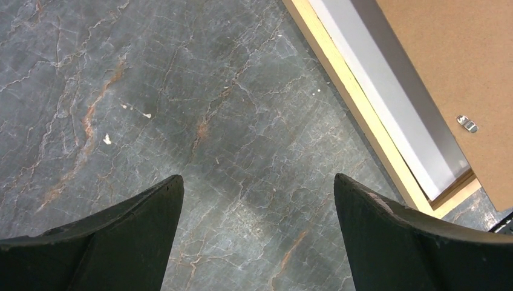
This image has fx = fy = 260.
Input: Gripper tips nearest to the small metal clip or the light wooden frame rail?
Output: It would be the small metal clip.
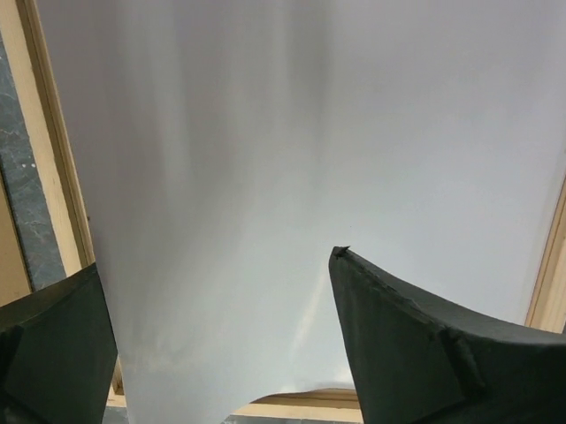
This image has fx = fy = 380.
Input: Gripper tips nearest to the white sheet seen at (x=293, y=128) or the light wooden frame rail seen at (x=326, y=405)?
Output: It would be the white sheet.
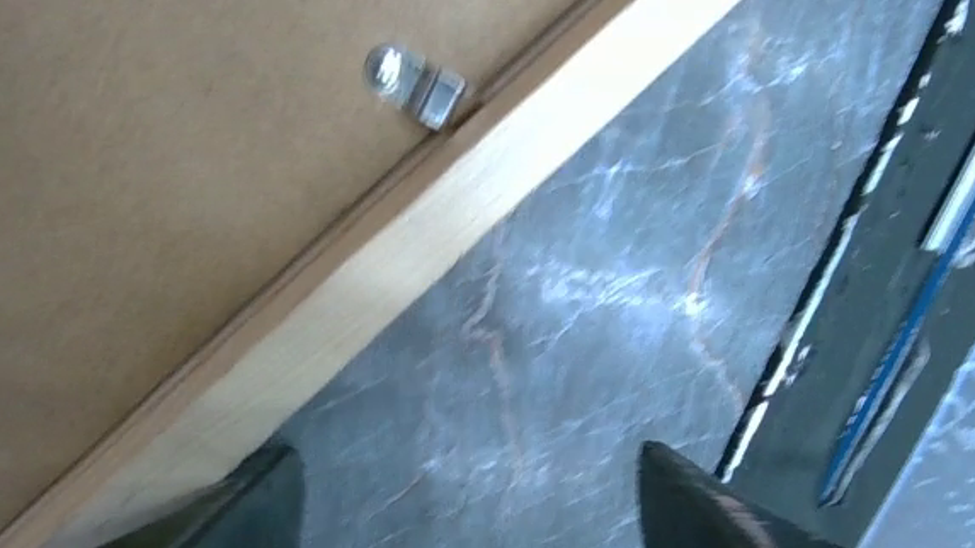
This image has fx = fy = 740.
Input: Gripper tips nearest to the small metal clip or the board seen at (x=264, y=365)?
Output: It would be the board.
